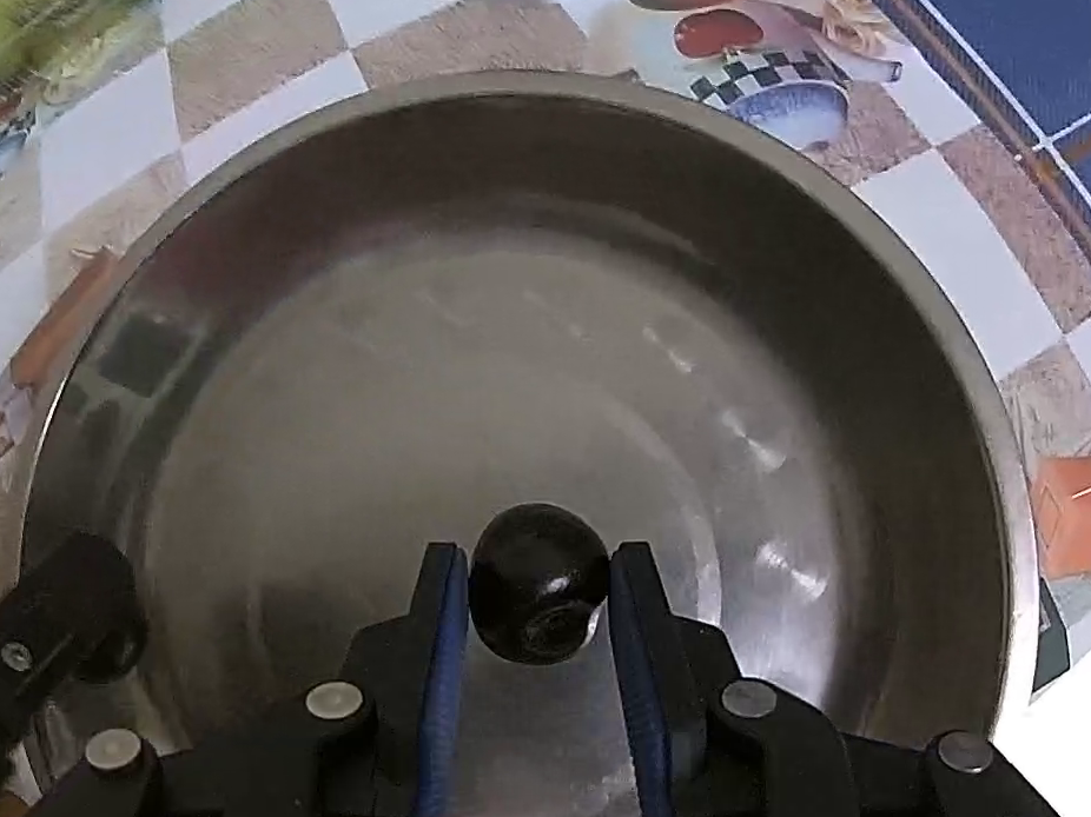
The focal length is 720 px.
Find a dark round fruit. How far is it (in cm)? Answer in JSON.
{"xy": [542, 566], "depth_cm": 11.6}
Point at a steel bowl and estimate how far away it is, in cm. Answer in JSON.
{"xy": [450, 300], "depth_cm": 17.8}
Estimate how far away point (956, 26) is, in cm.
17.7
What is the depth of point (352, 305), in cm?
18.2
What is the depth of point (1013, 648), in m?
0.10
